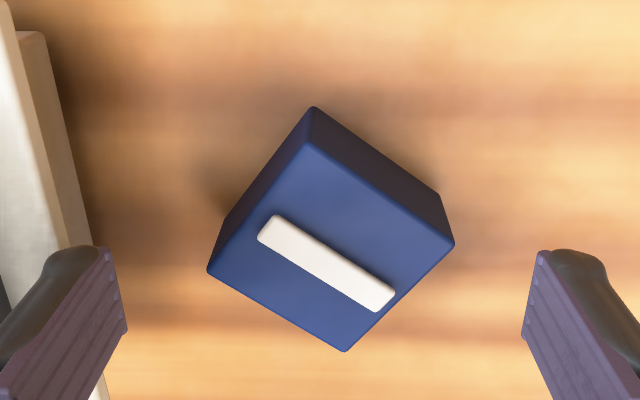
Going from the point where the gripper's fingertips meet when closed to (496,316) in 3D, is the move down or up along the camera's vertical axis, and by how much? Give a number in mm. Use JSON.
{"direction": "down", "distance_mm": 23}

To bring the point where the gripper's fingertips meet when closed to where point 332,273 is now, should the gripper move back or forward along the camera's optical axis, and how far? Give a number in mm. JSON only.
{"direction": "forward", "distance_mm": 29}

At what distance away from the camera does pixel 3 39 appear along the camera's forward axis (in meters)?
0.115

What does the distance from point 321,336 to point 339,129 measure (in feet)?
0.216

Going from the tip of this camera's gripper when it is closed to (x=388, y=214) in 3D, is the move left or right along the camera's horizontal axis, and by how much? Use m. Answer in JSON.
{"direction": "right", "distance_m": 0.019}

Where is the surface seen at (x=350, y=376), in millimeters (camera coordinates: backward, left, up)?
(-232, -12, -72)

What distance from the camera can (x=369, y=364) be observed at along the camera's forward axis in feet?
0.750

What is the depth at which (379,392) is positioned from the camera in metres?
0.236

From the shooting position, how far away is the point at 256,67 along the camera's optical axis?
173mm

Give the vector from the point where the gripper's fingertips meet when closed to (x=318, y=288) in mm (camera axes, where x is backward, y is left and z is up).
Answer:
(-37, 1, -6)

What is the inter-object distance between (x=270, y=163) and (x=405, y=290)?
5.7 centimetres

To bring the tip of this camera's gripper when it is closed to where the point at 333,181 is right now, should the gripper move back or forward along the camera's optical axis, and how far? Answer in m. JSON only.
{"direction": "forward", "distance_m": 0.020}

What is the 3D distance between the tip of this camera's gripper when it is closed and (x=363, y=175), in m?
0.037

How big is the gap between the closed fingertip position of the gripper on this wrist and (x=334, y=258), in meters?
0.028

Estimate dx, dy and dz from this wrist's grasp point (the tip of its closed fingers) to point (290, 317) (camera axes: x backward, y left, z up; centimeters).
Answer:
(-4.3, 1.0, -1.6)

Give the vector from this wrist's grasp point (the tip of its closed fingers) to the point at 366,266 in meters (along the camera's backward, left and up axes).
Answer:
(-0.033, -0.013, 0.001)

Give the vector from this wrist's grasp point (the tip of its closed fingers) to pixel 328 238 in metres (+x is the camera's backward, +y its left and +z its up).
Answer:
(-0.028, -0.002, 0.010)

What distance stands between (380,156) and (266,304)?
0.192 ft

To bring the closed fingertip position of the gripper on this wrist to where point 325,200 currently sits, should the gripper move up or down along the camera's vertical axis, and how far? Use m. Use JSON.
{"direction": "up", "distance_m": 0.021}

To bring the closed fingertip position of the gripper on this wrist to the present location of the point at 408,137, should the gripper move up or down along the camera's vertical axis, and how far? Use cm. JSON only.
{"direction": "up", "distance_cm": 4.1}
